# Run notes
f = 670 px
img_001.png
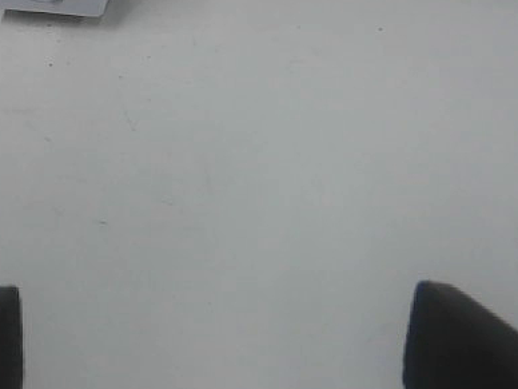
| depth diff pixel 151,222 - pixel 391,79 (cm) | -9.8 |
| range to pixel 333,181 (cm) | 45.3 |
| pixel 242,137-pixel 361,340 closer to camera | pixel 361,340 |
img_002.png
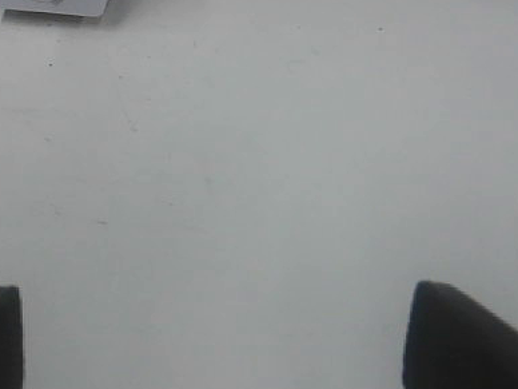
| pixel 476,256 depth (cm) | 42.8 |
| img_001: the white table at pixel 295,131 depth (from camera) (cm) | 47.7 |
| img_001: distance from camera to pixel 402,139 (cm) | 48.2 |
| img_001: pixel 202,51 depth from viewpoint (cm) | 52.0 |
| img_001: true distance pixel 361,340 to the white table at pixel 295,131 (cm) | 15.9 |
